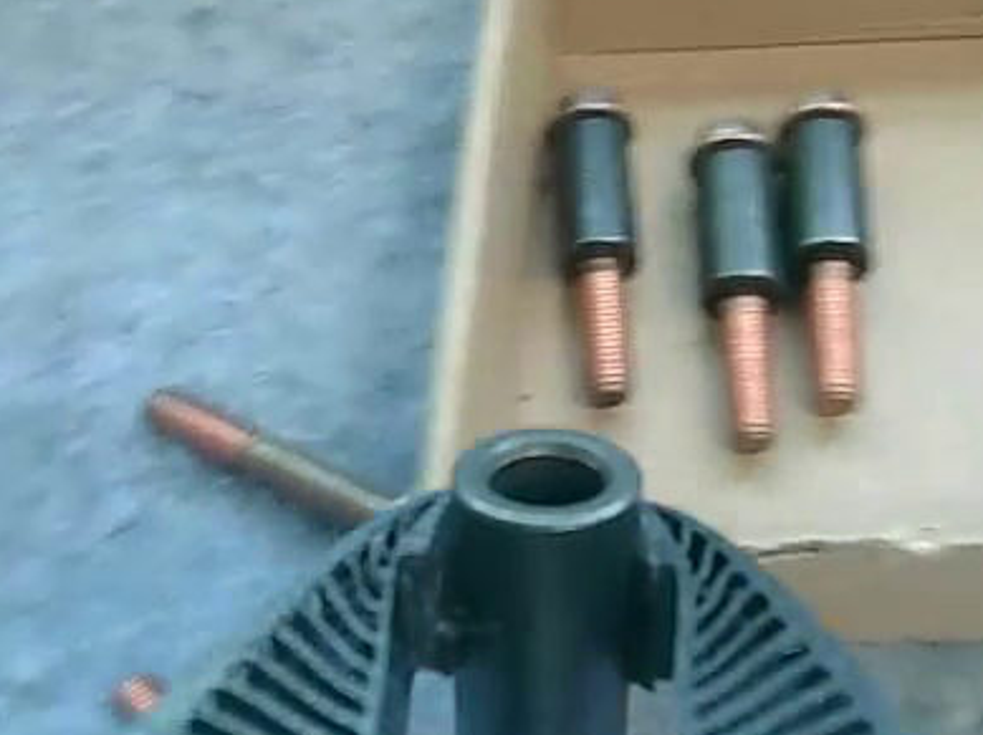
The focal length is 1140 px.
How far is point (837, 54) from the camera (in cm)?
28.0
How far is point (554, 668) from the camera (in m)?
0.118
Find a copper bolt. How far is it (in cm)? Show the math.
Position in the image: (741, 314)
Opposite edges: (743, 296), (748, 450)
Size in the image = √((748 - 743)² + (450 - 296)²) = 154 px
True size ≈ 3.1 cm
Depth = focal length · true size / size in the image = 1140 · 3.1 / 154 = 22.9 cm
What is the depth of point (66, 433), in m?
0.235
